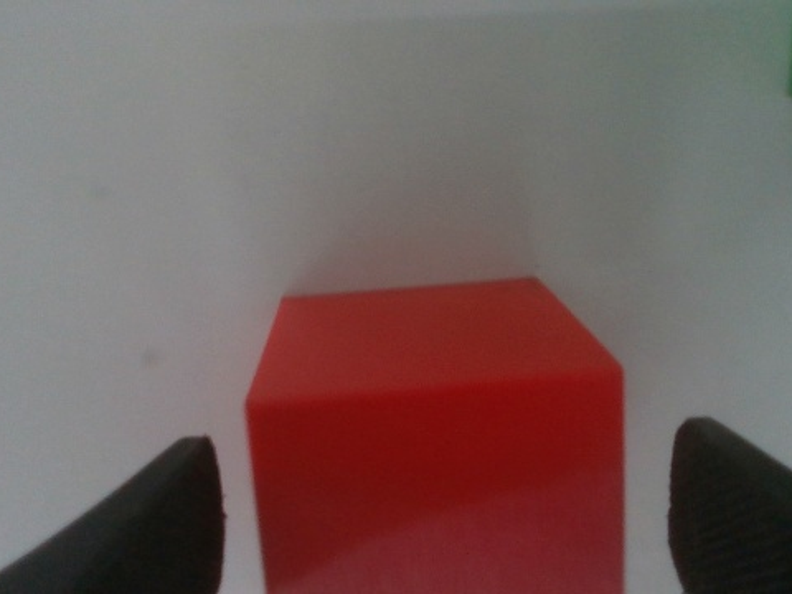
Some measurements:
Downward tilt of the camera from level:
78°
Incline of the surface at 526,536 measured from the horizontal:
3°
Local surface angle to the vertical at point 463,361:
0°
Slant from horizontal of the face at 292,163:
0°
